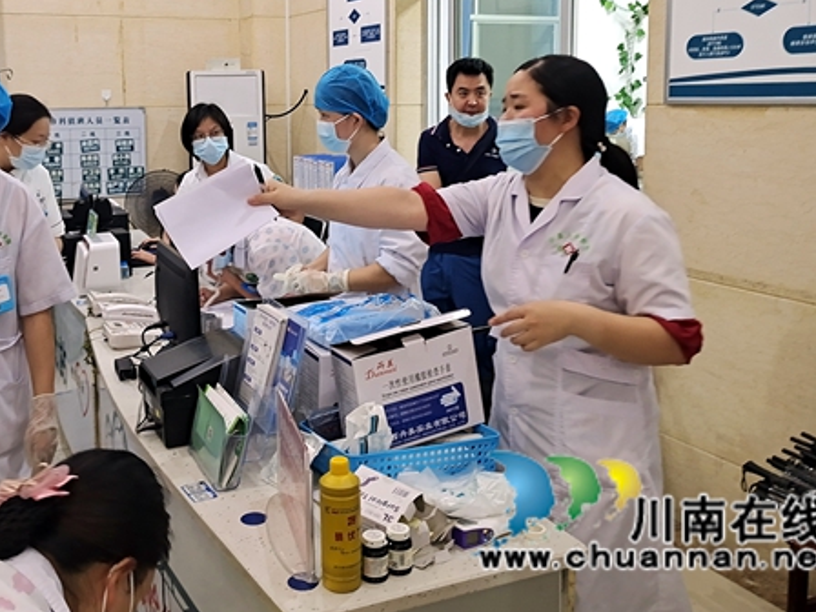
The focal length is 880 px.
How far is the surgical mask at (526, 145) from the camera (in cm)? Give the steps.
Edge pixels: (525, 117), (525, 175)
Real size ≈ 10.5 cm
Size in the image = 175 − 117 = 58 px
Distance = focal length × real size ÷ size in the image = 880 × 10.5 ÷ 58 = 159.3 cm
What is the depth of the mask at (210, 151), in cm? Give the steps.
Edge pixels: (192, 148), (229, 148)
Real size ≈ 13.0 cm
Size in the image = 229 − 192 = 37 px
Distance = focal length × real size ÷ size in the image = 880 × 13.0 ÷ 37 = 309.2 cm
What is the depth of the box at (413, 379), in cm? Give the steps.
Edge pixels: (338, 405), (478, 375)
Real size ≈ 30.9 cm
Size in the image = √((478 − 338)² + (405 − 375)²) = 143 px
Distance = focal length × real size ÷ size in the image = 880 × 30.9 ÷ 143 = 190.2 cm
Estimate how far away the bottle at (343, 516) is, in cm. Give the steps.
Edge pixels: (339, 455), (341, 593)
Real size ≈ 22.2 cm
Size in the image = √((341 − 339)² + (593 − 455)²) = 138 px
Distance = focal length × real size ÷ size in the image = 880 × 22.2 ÷ 138 = 141.6 cm
